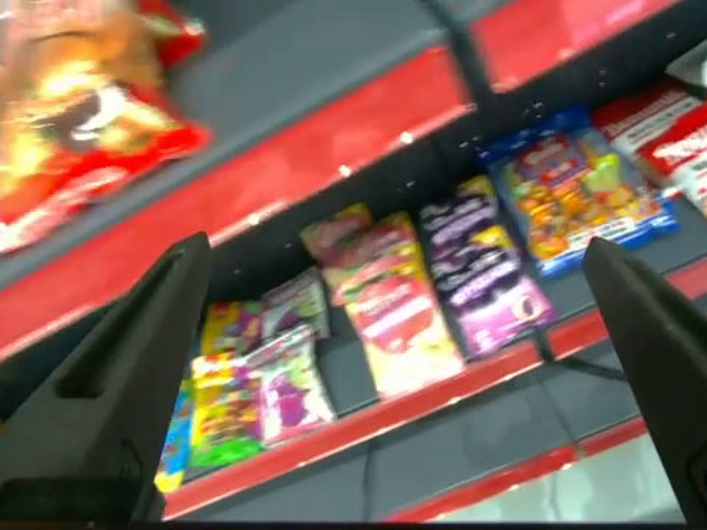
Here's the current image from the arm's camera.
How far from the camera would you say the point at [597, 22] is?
25.9 centimetres
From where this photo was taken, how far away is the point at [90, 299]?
33.1 centimetres
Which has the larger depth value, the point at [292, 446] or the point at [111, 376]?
the point at [292, 446]
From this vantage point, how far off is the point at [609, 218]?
58.0 centimetres
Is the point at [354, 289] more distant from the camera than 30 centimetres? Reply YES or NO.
YES
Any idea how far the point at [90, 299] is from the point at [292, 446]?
38.8 centimetres
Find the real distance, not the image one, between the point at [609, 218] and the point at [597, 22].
37.4 centimetres
